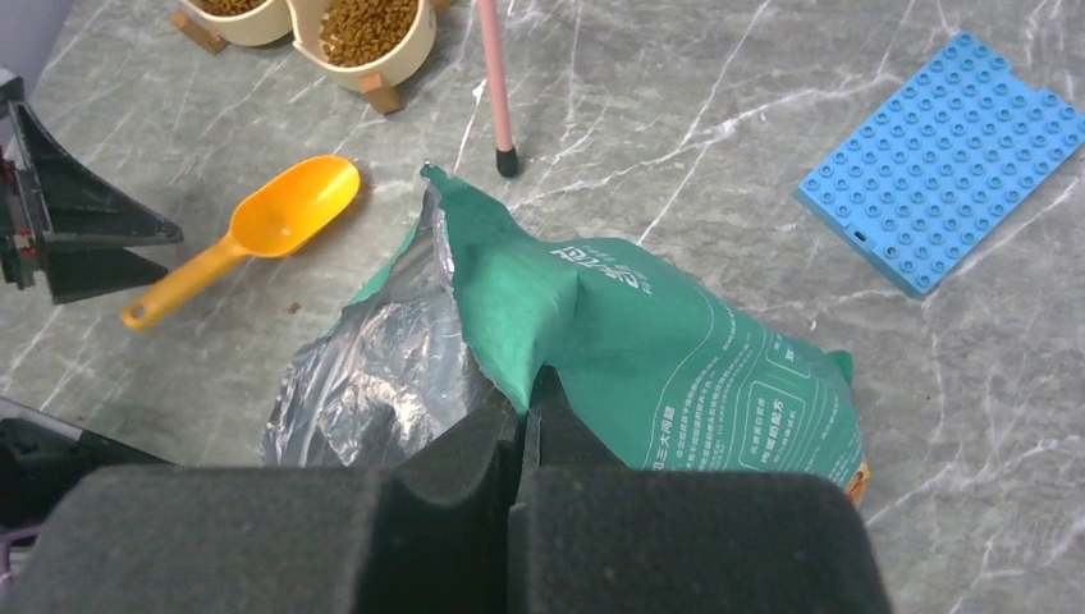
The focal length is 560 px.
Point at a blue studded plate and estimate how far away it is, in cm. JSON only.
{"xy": [947, 154], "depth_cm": 43.8}
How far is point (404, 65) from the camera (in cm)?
50.7
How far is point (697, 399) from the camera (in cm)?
18.9
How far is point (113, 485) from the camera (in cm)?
3.3
